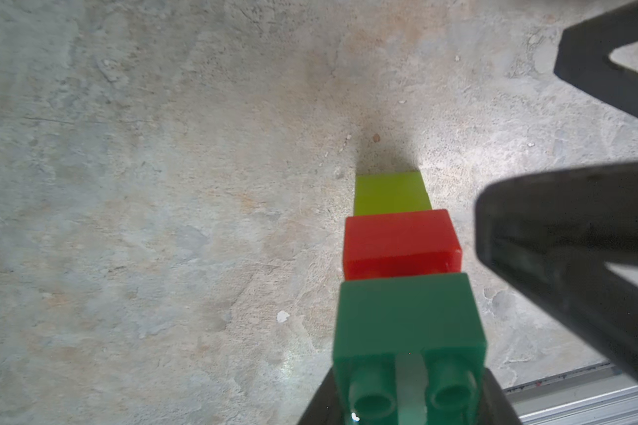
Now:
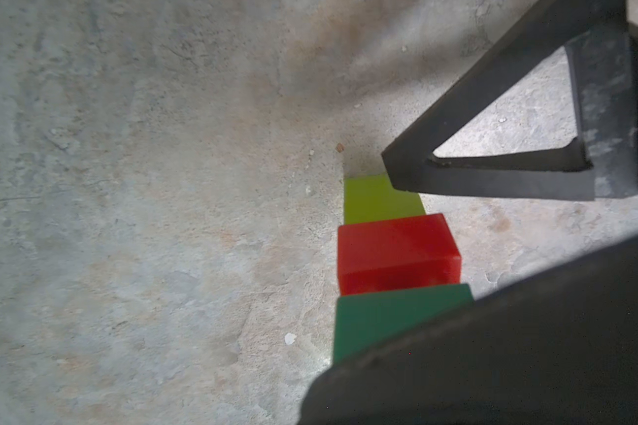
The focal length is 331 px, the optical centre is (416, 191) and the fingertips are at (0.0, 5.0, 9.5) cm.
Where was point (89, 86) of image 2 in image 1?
[153, 27]
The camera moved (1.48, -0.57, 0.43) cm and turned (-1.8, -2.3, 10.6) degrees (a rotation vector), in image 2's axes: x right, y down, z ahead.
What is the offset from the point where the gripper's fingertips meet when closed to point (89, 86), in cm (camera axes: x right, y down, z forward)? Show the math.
Same point in image 1: (153, 27)
Lens distortion: small
Without the rotation = (153, 27) rotated by (1.8, 2.3, -10.6) degrees = (145, 69)
Shift in x = 145 - 89 = 56 px
Pixels from centre = 145 - 416 = -271 px
Depth = (focal length * move right - pixels from centre * move ahead) / shift = (331 * 1.48 - (-271) * 0.43) / 56 = (489.88 - (-116.53)) / 56 = 606.41 / 56 = 10.8 cm
Right of the camera = (x - centre x) * depth / focal length = (89 - 416) * 10.8 / 331 = -10.7 cm
Down from the camera = (y - centre y) * depth / focal length = (86 - 191) * 10.8 / 331 = -3.4 cm
From the fingertips = (right, down, depth) - fingertips = (-10.7, -3.4, 10.8) - (0.0, 5.0, 9.5) = (-10.7, -8.4, 1.3) cm
If I closed now, would that point be between the fingertips? no
